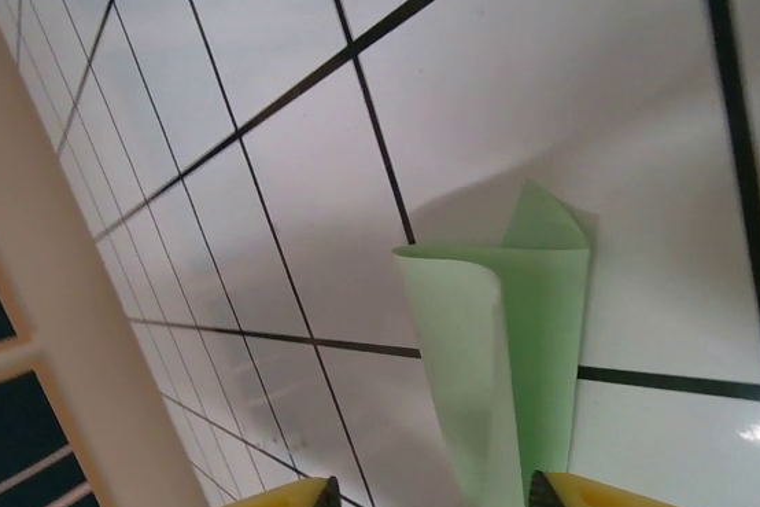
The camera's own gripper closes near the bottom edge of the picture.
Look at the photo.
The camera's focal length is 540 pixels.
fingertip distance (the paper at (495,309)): 6.1 centimetres
